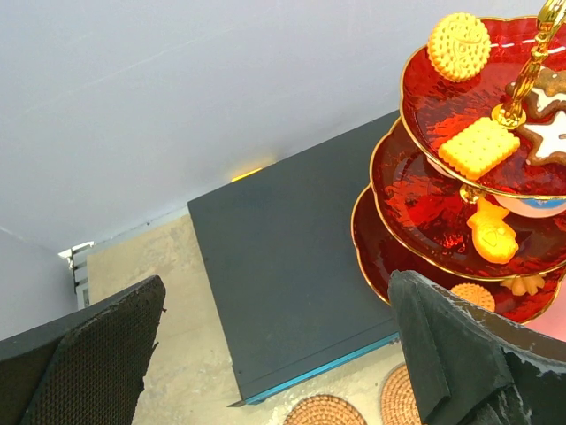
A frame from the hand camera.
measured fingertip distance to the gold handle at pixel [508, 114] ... 21.0 cm
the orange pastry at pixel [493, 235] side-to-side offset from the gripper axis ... Right 17.3 cm
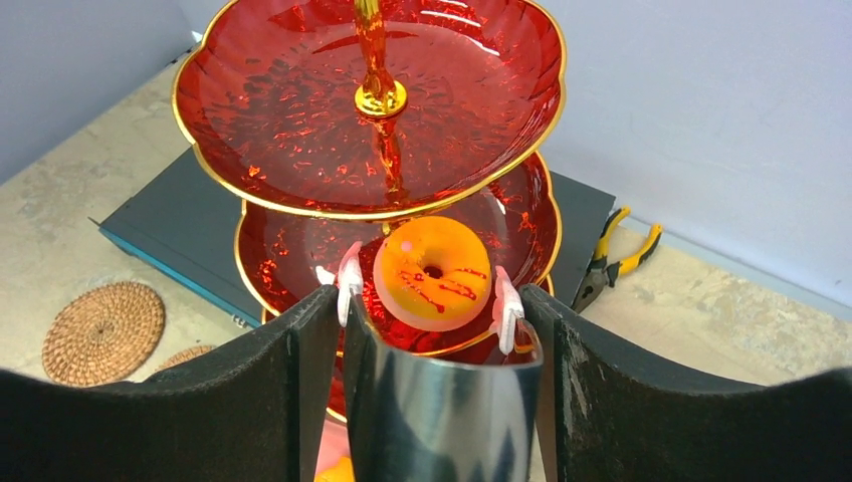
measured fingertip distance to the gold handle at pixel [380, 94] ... 9.4 cm
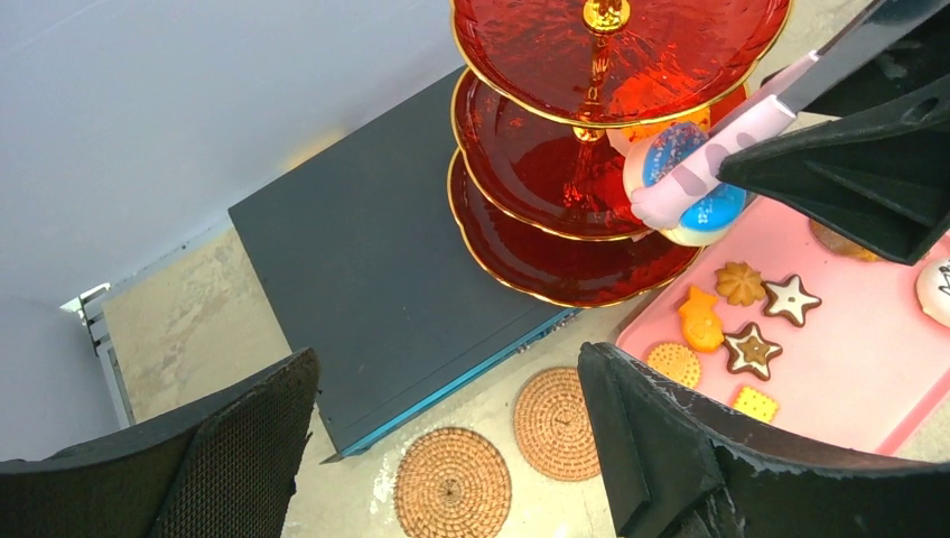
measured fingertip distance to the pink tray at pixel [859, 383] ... 43.3 cm
